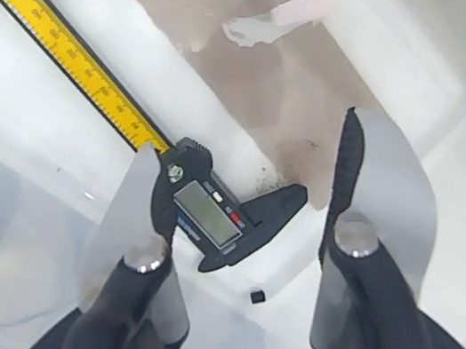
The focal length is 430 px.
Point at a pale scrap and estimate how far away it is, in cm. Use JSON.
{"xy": [274, 22], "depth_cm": 19.4}
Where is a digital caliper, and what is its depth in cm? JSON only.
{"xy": [212, 213], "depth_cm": 21.1}
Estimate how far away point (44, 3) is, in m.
0.17
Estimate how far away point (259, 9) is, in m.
0.19
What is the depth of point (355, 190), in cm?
10.0
